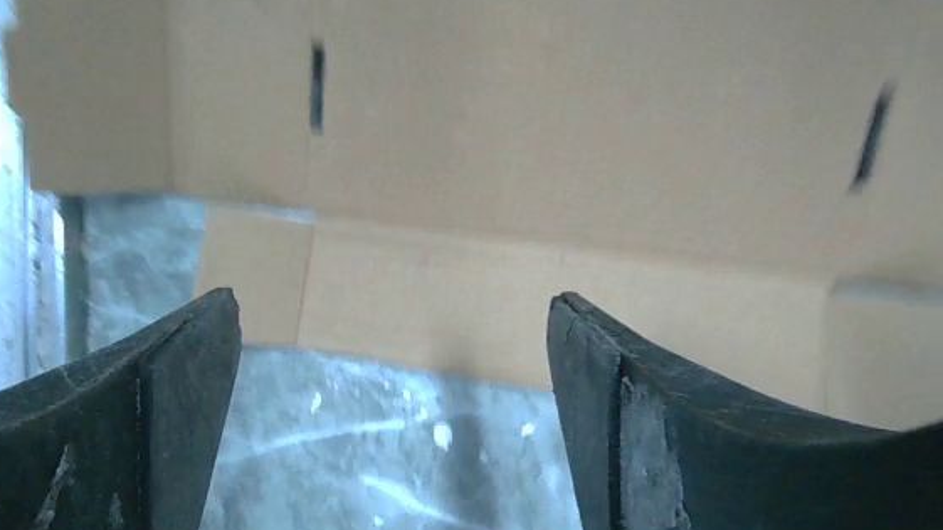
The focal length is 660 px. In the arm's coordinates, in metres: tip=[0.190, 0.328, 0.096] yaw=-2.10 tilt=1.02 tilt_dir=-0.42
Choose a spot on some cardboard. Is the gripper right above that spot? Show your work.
Cardboard: pixel (597, 83)
Spot straight below the gripper: (449, 304)
Gap right in the image: about 0.052 m
Gap up in the image: about 0.076 m
Image right, in the arm's axes = (cos(yaw), sin(yaw)) = (cos(-2.10), sin(-2.10)) = (-0.505, -0.863)
Image up, in the arm's axes = (-sin(yaw), cos(yaw)) = (0.863, -0.505)
Move = gap right * image right + gap up * image up = 0.052 * (-0.505, -0.863) + 0.076 * (0.863, -0.505) = (0.039, -0.083) m
New position = tip + move = (0.190, 0.328) + (0.039, -0.083) = (0.229, 0.245) m
Length of the move = sqrt(0.039^2 + (-0.083)^2) = 0.092 m
Lined up (within 0.02 m)? 0.092 >= 0.02, so no
